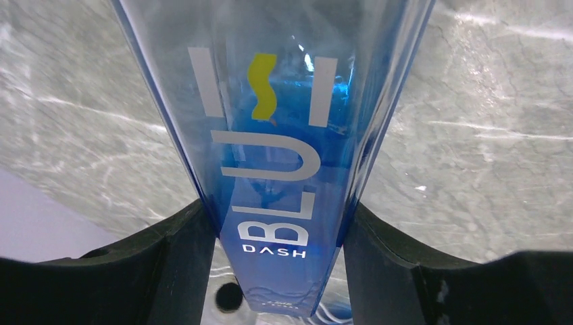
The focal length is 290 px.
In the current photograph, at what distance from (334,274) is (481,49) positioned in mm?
269

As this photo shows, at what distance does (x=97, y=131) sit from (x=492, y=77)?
0.269 metres

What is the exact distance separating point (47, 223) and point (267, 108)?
501 mm

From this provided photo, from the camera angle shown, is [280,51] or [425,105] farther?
[425,105]

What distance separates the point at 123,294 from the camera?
0.206ft

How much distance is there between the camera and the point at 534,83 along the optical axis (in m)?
0.111

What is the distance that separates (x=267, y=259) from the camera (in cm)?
14.0

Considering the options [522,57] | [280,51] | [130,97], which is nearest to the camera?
[280,51]

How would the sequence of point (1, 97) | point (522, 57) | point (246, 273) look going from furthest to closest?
point (1, 97), point (246, 273), point (522, 57)

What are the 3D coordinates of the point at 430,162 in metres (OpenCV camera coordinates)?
(0.074, 0.001, 0.157)

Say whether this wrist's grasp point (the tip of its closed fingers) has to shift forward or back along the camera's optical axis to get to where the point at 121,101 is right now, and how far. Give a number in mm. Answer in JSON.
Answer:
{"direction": "forward", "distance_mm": 49}

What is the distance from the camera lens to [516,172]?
0.144 metres

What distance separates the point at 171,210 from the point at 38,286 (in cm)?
29.2

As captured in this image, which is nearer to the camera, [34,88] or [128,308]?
[128,308]

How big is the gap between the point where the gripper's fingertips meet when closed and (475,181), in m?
0.105

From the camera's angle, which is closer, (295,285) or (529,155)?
(529,155)

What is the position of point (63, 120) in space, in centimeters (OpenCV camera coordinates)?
(-19.2, -3.4, 24.3)

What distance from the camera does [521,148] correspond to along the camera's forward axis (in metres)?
0.133

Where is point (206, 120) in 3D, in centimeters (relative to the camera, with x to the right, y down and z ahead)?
(-2.4, -1.1, 8.1)

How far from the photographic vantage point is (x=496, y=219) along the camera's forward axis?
0.175 metres

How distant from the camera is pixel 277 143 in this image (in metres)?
0.084

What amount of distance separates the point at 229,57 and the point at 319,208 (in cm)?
6.1

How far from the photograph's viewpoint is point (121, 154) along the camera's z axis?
0.841ft

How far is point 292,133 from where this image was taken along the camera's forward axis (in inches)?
3.18

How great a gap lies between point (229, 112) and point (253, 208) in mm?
43

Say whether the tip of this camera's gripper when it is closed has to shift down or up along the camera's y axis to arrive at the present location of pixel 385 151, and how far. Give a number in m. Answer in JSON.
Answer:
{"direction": "up", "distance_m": 0.024}

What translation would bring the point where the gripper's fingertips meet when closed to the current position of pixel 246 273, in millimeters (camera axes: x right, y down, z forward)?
(-19, 41, 7)
